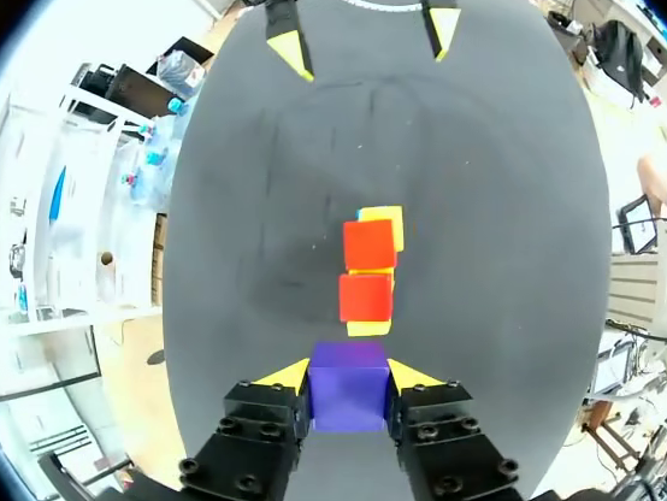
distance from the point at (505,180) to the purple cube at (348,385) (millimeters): 272
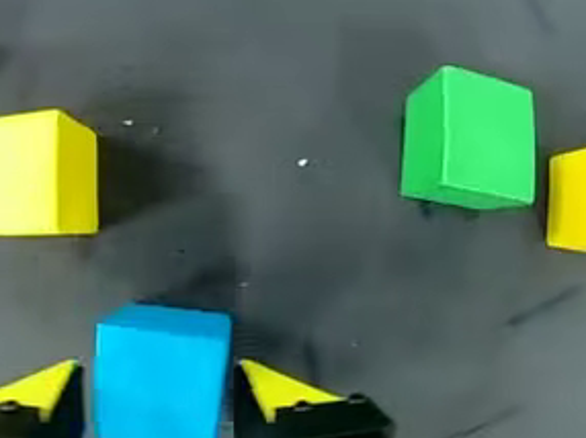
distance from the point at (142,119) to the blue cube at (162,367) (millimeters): 71
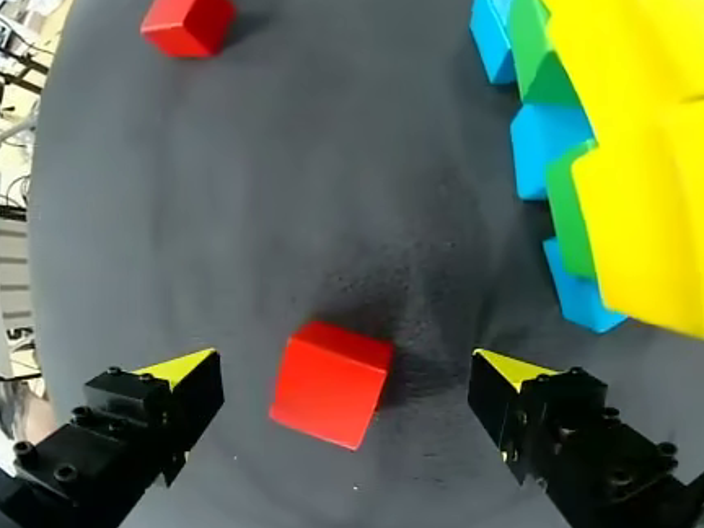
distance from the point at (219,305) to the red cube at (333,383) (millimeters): 65
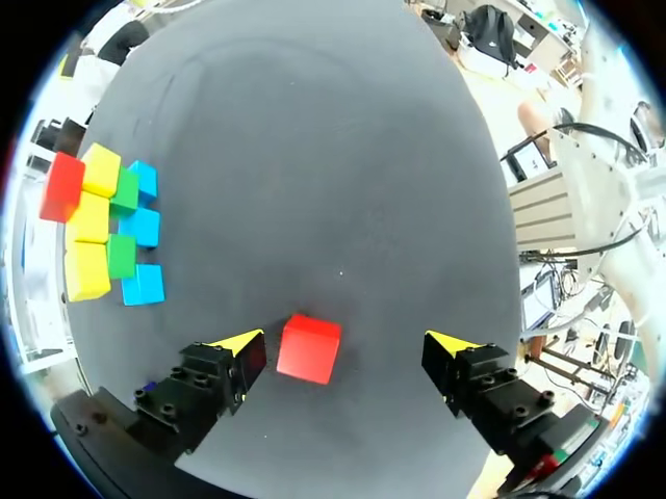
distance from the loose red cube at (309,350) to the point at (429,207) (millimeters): 121
